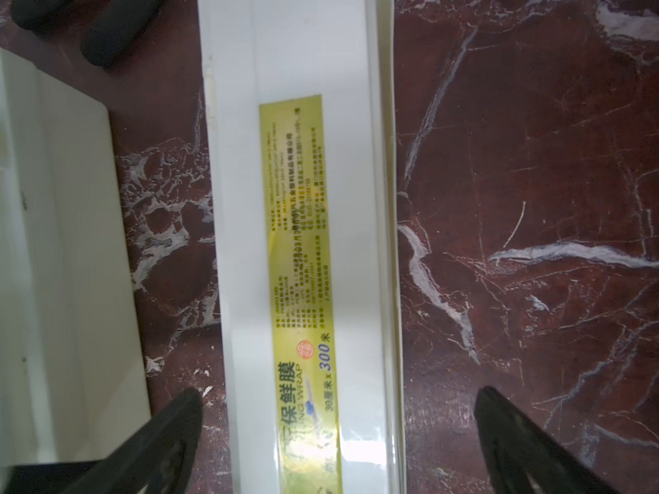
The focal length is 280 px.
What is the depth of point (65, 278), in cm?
19.3
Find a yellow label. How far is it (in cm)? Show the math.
Position in the image: (292, 132)
Endpoints: (271, 297), (330, 294)
Size in pixels = √((330 - 271)² + (297 - 294)²) = 59 px
True size ≈ 2.8 cm
Depth = focal length × true size / size in pixels = 280 × 2.8 / 59 = 13.3 cm
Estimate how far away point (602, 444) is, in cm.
19.8
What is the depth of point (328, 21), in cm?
12.3
